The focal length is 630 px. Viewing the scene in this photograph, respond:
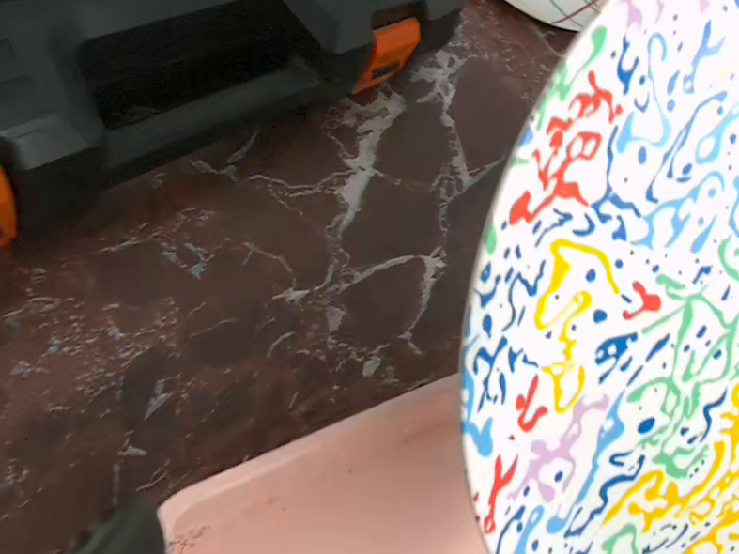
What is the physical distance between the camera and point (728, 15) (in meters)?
0.141

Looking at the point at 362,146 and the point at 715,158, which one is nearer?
the point at 715,158

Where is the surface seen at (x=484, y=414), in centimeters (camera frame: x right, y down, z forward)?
(2.9, 3.0, 15.8)

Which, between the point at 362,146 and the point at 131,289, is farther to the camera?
the point at 362,146

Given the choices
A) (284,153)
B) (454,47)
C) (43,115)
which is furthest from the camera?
(454,47)

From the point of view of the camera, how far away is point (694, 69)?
0.144m

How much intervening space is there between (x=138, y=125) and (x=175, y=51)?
0.046m

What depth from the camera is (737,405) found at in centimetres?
18.7

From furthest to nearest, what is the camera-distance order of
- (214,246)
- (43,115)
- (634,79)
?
(214,246)
(43,115)
(634,79)

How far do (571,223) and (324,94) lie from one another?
24.5cm

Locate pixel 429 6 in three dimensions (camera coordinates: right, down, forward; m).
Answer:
(0.037, -0.155, 0.366)

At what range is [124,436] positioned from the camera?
310 millimetres

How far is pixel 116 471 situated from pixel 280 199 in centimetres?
14.7

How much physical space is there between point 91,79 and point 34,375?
12.4 centimetres

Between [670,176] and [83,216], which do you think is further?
[83,216]

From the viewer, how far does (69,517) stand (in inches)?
11.57

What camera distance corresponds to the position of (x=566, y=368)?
165 mm

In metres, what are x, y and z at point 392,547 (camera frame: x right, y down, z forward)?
(0.015, 0.120, 0.333)

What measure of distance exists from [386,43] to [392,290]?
0.448ft

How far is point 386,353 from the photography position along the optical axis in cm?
36.7

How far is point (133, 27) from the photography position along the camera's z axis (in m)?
0.290

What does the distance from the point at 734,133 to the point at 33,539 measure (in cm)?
29.2

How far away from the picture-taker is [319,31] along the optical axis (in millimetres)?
328
